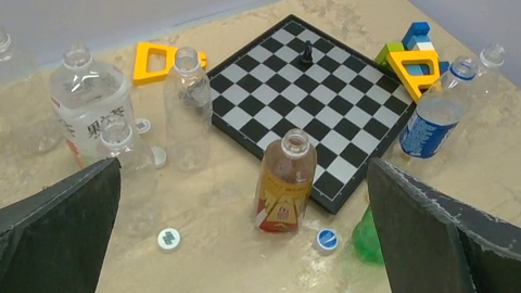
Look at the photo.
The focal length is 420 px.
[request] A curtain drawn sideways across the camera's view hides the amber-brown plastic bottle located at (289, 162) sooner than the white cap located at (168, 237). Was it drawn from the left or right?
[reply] Right
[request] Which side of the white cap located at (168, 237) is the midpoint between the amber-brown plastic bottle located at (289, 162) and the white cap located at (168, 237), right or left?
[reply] Right
